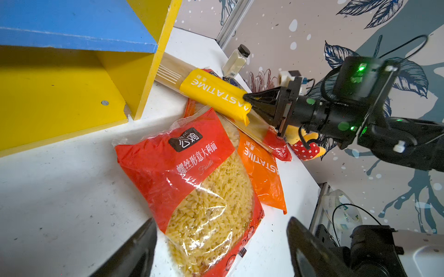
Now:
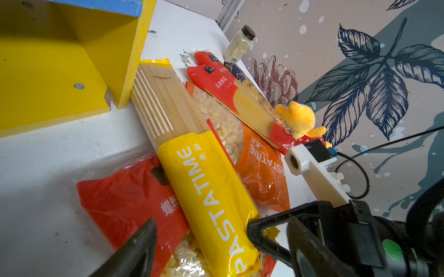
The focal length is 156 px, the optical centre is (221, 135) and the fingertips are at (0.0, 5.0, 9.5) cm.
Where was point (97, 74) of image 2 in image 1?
[118, 92]
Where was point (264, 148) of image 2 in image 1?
[258, 150]
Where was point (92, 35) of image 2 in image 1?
[116, 63]
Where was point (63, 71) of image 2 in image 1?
[92, 91]
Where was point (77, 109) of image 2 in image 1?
[103, 120]
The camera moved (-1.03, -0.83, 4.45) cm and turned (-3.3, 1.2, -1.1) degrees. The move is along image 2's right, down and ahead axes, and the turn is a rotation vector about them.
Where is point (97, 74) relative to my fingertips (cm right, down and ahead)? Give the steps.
Same point in image 1: (118, 92)
Lens distortion: small
Without the rotation = (118, 92) rotated by (3.3, -1.2, 1.1) degrees = (112, 79)
Parallax in x = 112 - 97 = 15 px
Pixels from centre = 112 - 221 = -109 px
Depth = (focal length × move right - pixels from centre × move ahead) / parallax = (156 × (-1.03) - (-109) × 4.45) / 15 = (-160.68 - (-485.05)) / 15 = 324.37 / 15 = 21.6 cm
Right of the camera ≈ -17.1 cm
Down from the camera ≈ -8.0 cm
Offset = (right, down, depth) - fingertips = (-17.1, -8.0, 21.6) - (0.0, 5.0, 9.5) = (-17.1, -13.0, 12.1) cm
Would closing now pinch that exact spot? no
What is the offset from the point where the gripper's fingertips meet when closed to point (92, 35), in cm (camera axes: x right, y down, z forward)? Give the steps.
Same point in image 1: (116, 63)
Lens distortion: small, but non-square pixels can throw off triangulation
Depth ≈ 19.7 cm
Right of the camera ≈ -16.3 cm
Down from the camera ≈ -11.9 cm
Offset = (right, down, depth) - fingertips = (-16.3, -11.9, 19.7) - (0.0, 5.0, 9.5) = (-16.3, -16.9, 10.2) cm
Would closing now pinch that exact spot? no
